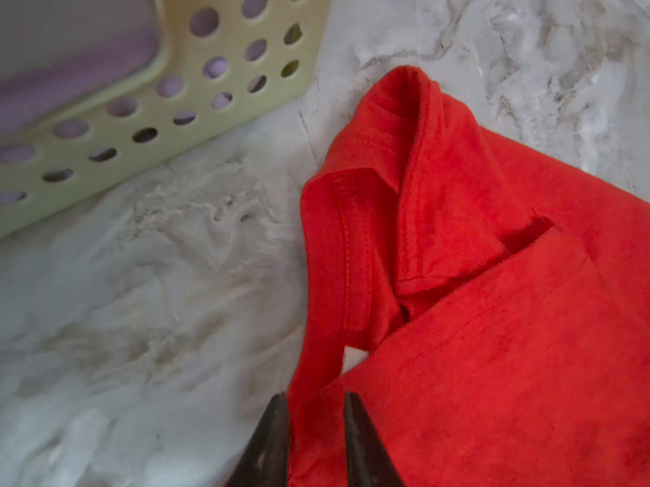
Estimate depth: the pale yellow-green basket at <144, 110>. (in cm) 8.3 centimeters
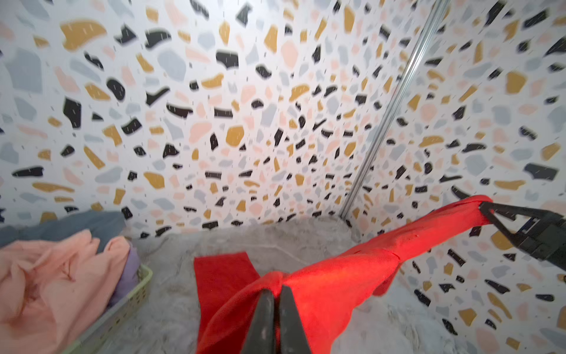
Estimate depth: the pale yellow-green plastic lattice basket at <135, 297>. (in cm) 41.7 centimeters
